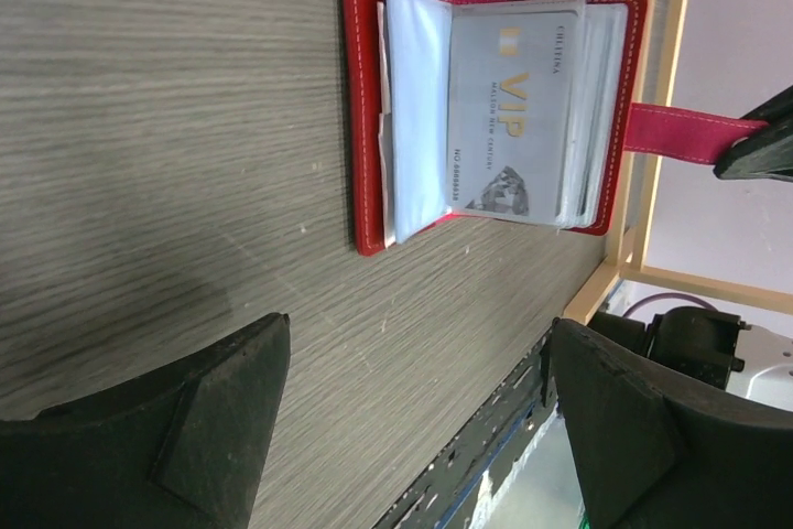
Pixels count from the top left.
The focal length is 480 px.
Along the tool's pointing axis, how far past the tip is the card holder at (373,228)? 52 mm
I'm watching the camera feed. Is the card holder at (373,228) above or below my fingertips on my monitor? Above
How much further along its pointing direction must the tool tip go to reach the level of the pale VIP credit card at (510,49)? 111 mm
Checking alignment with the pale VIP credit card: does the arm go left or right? Right
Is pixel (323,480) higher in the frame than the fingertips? No
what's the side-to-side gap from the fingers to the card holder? Left by 19 mm
